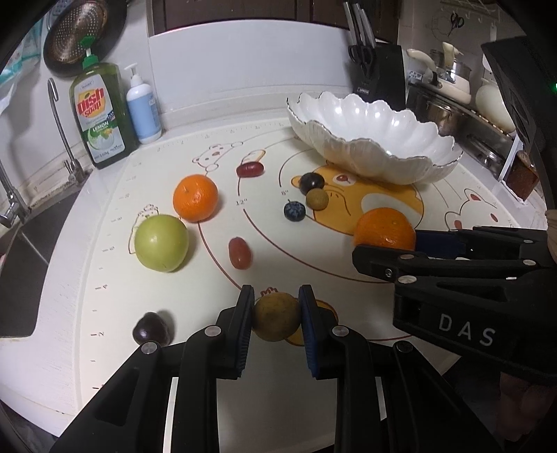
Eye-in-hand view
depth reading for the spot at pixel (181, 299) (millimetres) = 156
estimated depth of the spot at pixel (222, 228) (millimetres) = 207
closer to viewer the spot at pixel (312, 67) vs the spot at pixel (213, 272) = spot at pixel (213, 272)
